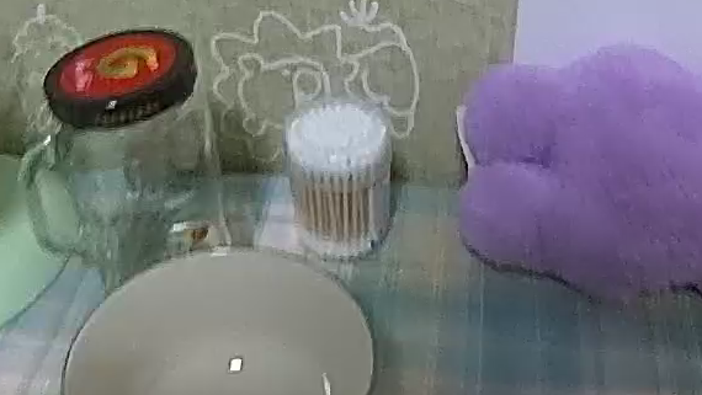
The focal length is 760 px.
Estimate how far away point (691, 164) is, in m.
0.337
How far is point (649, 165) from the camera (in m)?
0.345
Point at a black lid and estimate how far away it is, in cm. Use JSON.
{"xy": [120, 71], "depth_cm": 32.6}
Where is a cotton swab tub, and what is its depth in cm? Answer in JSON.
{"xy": [336, 174], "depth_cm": 38.5}
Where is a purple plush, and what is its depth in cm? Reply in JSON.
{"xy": [650, 174], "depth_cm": 34.6}
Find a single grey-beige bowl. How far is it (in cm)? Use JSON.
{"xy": [221, 382], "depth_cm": 34.6}
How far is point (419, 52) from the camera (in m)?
0.418
